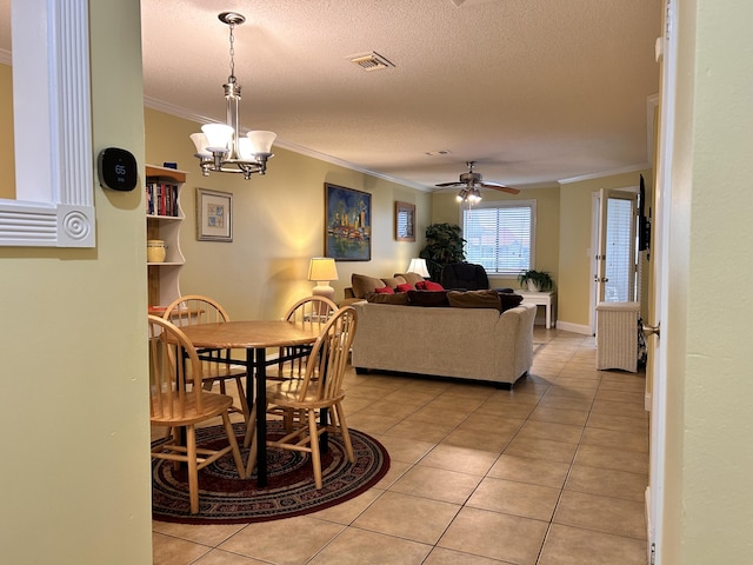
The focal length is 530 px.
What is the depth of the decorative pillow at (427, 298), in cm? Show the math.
Opposite edges: (408, 298), (448, 298)
Physical span ≈ 37.4 cm
Span in the image = 448 - 408 = 40 px
Depth = focal length * physical span / span in the image = 530 * 37.4 / 40 = 495.6 cm
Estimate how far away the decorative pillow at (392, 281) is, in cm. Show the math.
Opposite edges: (380, 279), (407, 283)
Physical span ≈ 38.9 cm
Span in the image = sqrt((407 - 380)^2 + (283 - 279)^2) = 27 px
Depth = focal length * physical span / span in the image = 530 * 38.9 / 27 = 763.6 cm
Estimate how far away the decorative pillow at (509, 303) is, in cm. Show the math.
Opposite edges: (500, 298), (523, 298)
Physical span ≈ 21.0 cm
Span in the image = 523 - 500 = 23 px
Depth = focal length * physical span / span in the image = 530 * 21.0 / 23 = 483.9 cm
